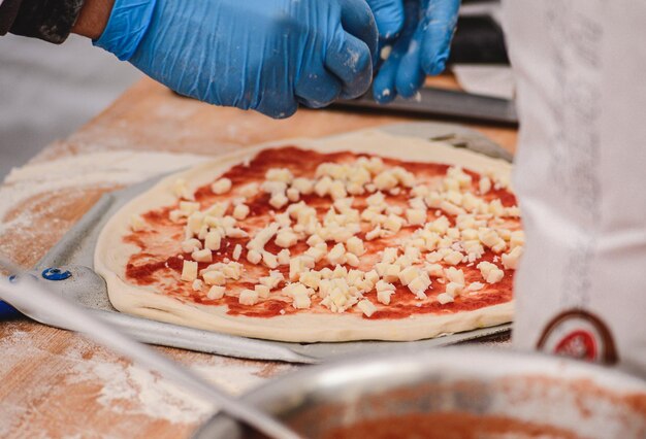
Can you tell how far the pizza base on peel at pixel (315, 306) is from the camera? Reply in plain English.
83.3cm or so.
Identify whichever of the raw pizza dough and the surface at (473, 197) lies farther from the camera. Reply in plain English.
Looks like the surface at (473, 197).
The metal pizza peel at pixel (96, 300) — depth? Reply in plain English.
85.1cm.
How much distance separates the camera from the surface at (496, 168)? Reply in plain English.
About 103.2cm from the camera.
